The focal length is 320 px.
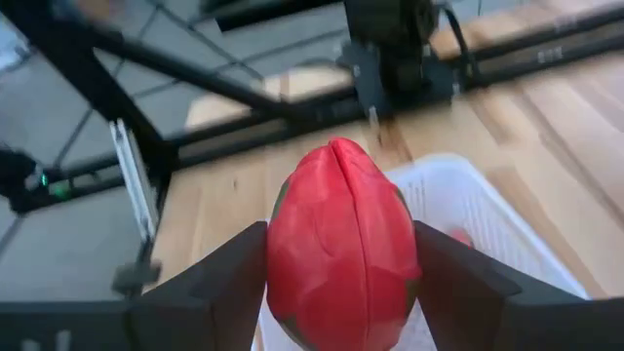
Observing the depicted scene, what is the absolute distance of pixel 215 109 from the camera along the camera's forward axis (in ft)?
1.788

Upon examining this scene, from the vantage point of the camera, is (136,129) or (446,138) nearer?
(446,138)

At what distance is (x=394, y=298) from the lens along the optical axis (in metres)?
0.086

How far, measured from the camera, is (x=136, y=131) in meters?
0.415

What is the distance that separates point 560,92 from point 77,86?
56.5 centimetres

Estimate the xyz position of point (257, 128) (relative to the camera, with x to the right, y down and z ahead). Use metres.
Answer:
(-0.078, -0.073, 0.471)

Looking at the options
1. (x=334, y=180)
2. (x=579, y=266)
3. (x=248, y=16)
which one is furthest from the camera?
(x=248, y=16)

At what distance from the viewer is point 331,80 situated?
0.511 meters

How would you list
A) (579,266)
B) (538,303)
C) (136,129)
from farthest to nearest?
(136,129), (579,266), (538,303)

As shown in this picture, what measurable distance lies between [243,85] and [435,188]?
0.875 ft

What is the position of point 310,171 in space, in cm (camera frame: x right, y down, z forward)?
(0.0, -0.2, 9.9)

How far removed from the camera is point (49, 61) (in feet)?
1.099

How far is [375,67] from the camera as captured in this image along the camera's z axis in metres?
0.454

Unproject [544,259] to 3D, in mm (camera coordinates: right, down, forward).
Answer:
(146, 51, 194)

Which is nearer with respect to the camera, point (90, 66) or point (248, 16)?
point (90, 66)

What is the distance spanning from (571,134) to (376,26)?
9.41 inches

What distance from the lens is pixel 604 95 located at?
35.4 cm

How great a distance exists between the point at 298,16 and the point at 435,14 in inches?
18.16

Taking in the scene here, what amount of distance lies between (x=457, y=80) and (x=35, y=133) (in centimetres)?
320.9

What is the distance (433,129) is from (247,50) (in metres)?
2.140

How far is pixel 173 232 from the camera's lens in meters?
0.401

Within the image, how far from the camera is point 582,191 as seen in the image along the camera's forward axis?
29.3 centimetres

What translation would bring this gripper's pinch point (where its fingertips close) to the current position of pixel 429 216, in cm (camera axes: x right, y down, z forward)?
(9.7, 1.7, 17.6)

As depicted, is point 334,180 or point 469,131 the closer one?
point 334,180

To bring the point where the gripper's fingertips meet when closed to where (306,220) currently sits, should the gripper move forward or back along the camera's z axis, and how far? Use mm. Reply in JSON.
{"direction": "back", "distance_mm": 20}

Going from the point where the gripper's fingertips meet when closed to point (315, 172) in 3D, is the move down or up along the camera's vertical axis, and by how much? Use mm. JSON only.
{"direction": "up", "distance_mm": 20}

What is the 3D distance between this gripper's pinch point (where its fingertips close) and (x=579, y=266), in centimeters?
26.0
